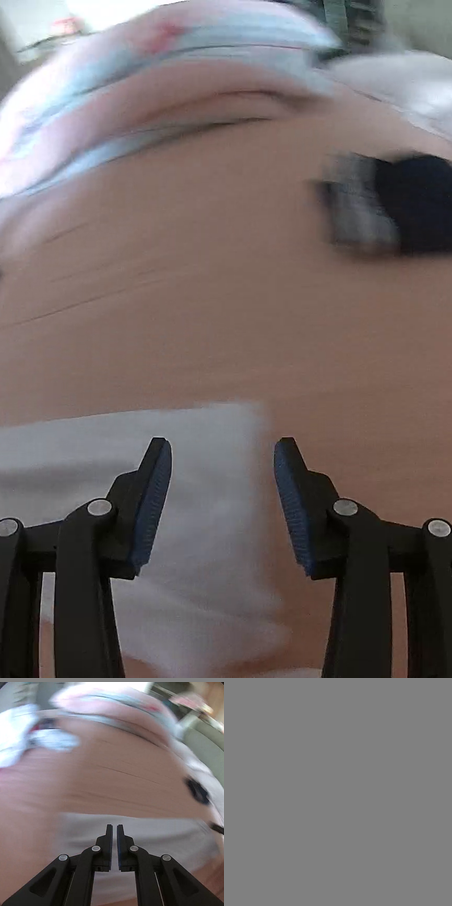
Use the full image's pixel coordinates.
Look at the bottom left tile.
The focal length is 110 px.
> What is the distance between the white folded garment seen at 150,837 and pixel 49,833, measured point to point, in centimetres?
Close to 19.0 cm.
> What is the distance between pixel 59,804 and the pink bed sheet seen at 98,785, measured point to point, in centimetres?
Close to 10.1 cm.
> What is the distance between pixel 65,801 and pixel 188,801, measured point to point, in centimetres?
Close to 41.1 cm.
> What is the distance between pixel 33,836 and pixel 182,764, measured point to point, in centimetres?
Close to 85.0 cm.
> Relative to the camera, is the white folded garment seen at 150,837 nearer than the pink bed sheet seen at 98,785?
yes
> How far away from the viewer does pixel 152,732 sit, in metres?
It's about 0.611 m away.
